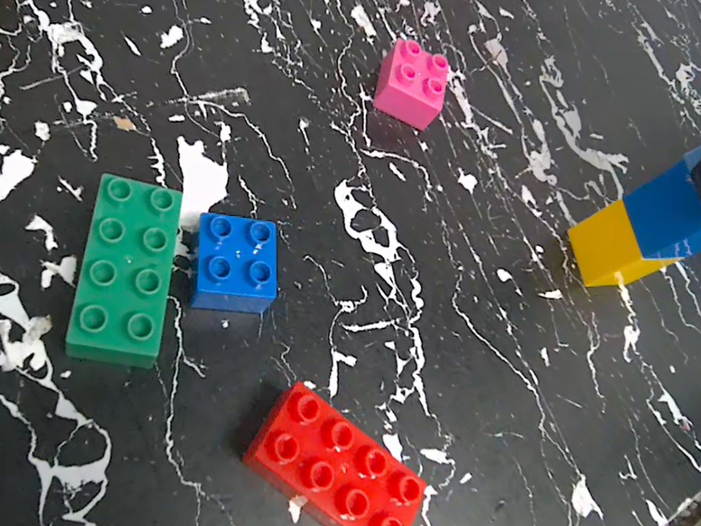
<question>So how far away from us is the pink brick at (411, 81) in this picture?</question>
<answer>12 inches</answer>
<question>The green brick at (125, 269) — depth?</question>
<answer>8 inches</answer>
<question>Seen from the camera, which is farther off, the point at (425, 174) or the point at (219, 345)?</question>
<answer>The point at (425, 174)</answer>
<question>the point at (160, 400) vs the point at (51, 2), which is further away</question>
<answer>The point at (51, 2)</answer>
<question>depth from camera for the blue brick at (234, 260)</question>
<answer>9 inches</answer>
